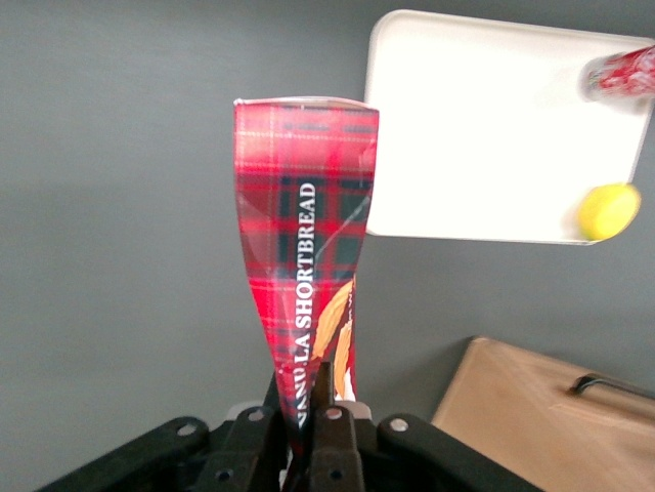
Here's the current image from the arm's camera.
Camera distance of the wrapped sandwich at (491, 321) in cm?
Not in this picture
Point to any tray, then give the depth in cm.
(482, 132), 50.7 centimeters
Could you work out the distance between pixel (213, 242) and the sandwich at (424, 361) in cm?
Sandwich not found
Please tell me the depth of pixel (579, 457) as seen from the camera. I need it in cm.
~37.4 centimeters
